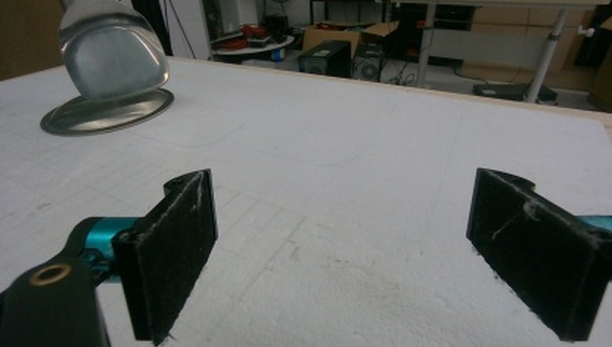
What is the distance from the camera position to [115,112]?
36.3 centimetres

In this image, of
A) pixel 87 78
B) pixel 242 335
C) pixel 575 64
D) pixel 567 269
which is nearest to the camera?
pixel 567 269

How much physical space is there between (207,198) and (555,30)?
181.8cm

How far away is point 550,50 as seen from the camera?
1.420 metres

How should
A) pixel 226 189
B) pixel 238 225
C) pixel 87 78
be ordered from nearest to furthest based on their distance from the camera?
pixel 238 225 → pixel 226 189 → pixel 87 78

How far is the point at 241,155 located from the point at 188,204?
205mm

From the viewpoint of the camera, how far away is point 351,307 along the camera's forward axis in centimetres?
15.5

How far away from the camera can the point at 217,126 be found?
1.111 feet

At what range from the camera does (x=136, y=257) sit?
0.061 m

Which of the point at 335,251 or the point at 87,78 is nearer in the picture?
the point at 335,251

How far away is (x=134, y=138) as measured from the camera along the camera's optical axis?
324 mm

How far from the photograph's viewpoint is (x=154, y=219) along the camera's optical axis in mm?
69

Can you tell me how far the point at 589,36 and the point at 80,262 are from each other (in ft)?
8.134

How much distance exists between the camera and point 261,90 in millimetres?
420

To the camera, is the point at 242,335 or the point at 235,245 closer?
the point at 242,335

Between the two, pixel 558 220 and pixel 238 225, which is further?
pixel 238 225

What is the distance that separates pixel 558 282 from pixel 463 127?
26.8 cm

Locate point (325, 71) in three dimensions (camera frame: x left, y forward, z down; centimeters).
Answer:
(-10.2, 169.8, -53.9)

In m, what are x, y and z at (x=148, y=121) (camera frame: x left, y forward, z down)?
(0.176, 0.358, -0.058)

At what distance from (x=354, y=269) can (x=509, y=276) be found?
0.325ft

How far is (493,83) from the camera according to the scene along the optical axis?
2.158 meters

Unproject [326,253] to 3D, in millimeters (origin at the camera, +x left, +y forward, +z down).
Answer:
(-12, 185, 46)

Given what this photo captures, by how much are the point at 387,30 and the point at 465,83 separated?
29.16 inches
